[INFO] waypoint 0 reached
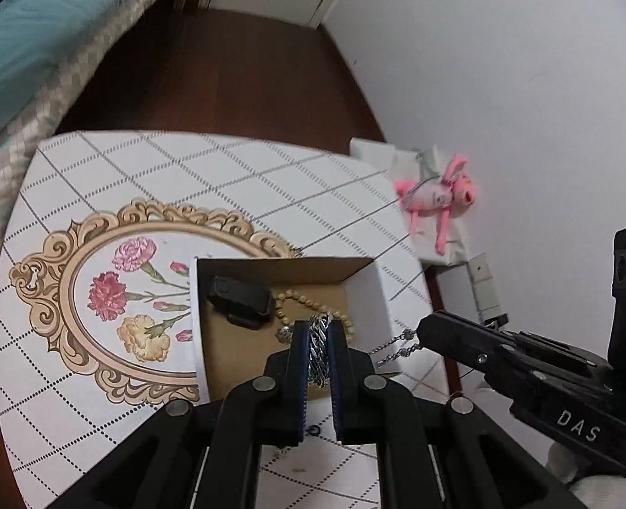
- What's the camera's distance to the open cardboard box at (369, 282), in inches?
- The open cardboard box at (369, 282) sits about 11.4 inches away.
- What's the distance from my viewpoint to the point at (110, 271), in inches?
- Somewhere near 9.0 inches.
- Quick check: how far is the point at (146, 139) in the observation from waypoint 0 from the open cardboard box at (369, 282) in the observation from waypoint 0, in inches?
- Roughly 13.0 inches.
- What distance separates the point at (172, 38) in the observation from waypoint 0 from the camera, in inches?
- It's roughly 40.8 inches from the lens.
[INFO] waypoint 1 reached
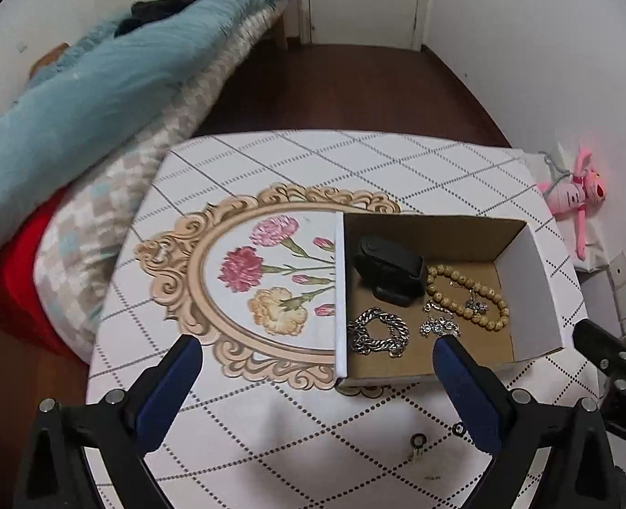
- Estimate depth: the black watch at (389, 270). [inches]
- Maybe 8.3 inches.
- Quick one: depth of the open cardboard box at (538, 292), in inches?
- Its depth is about 7.1 inches.
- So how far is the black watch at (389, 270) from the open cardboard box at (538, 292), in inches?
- About 5.4 inches.
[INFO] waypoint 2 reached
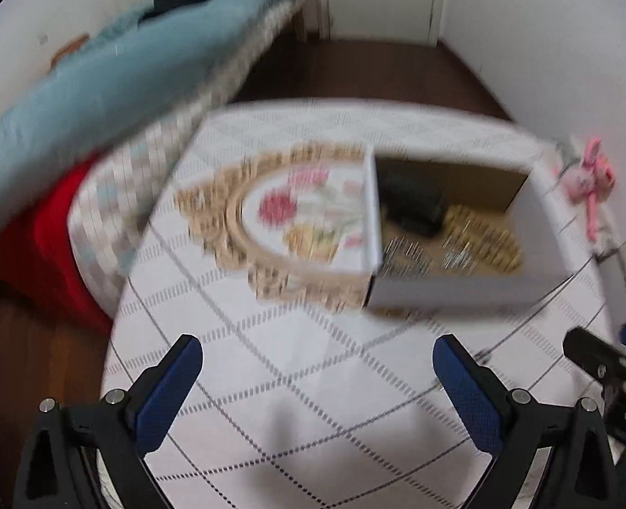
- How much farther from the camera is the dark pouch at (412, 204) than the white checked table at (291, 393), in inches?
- Something like 1.3 inches.
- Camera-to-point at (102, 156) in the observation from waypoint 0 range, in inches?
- 10.4 inches, roughly.
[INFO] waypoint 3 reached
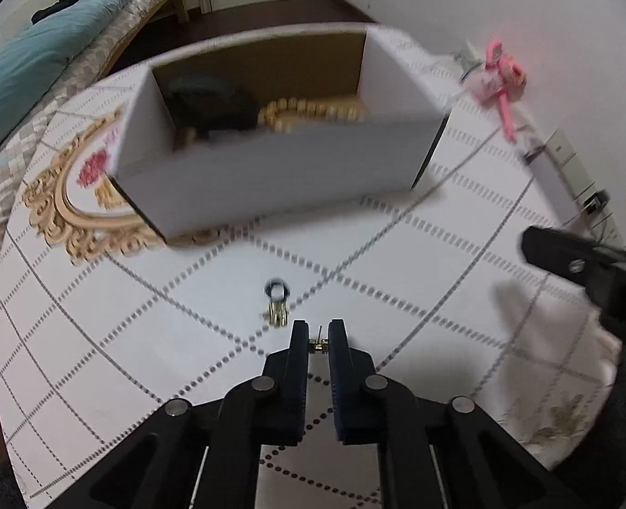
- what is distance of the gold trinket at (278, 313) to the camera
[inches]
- About 6.1 inches.
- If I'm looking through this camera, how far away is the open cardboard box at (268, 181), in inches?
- It's about 5.8 inches away.
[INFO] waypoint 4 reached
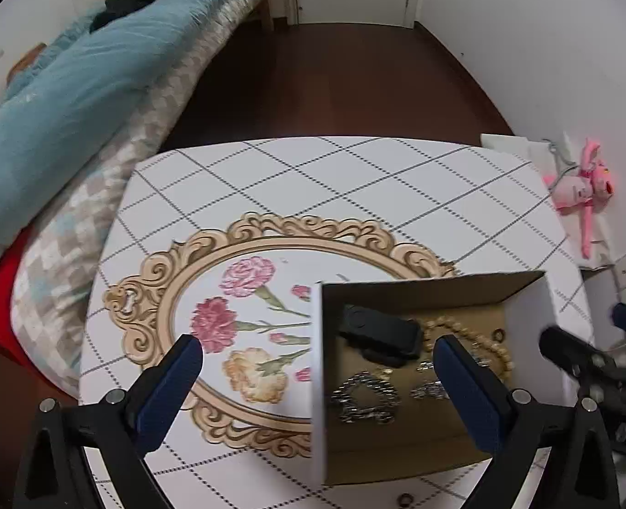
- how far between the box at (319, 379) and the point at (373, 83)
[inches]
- 52.0 inches or so.
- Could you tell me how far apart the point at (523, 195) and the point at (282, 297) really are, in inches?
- Just about 12.3 inches.
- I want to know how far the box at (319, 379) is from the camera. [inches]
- It's about 5.5 inches away.
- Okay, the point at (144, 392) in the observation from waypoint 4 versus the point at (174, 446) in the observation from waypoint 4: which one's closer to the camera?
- The point at (144, 392) in the observation from waypoint 4.
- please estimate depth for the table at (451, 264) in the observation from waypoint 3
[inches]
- That's 6.6 inches.
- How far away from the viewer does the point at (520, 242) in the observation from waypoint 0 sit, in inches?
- Around 25.4 inches.
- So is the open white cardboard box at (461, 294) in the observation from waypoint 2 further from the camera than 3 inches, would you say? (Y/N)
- Y
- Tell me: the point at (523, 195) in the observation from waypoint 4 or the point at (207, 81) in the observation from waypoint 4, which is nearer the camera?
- The point at (523, 195) in the observation from waypoint 4, by the look of it.
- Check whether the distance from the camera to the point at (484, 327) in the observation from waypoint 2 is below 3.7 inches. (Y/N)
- N
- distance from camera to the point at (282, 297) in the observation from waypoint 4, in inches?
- Approximately 9.2 inches.
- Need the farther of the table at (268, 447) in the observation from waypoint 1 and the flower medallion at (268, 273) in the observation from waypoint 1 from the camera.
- That's the flower medallion.
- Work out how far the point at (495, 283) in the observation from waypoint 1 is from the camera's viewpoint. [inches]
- About 9.6 inches.
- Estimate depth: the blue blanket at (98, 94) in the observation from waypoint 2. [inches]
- 10.6 inches, roughly.
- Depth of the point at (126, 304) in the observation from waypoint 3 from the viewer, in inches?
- Depth: 6.0 inches.
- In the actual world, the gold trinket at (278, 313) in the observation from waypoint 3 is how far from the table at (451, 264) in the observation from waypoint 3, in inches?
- They're about 4.5 inches apart.
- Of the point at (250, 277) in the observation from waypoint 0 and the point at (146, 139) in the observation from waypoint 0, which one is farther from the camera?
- The point at (146, 139) in the observation from waypoint 0, it's more distant.
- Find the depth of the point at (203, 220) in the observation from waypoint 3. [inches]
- It's 6.4 inches away.
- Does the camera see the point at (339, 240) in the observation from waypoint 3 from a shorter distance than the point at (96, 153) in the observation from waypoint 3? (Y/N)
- Y
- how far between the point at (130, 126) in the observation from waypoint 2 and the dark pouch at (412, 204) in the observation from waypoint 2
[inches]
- Somewhere around 16.9 inches.
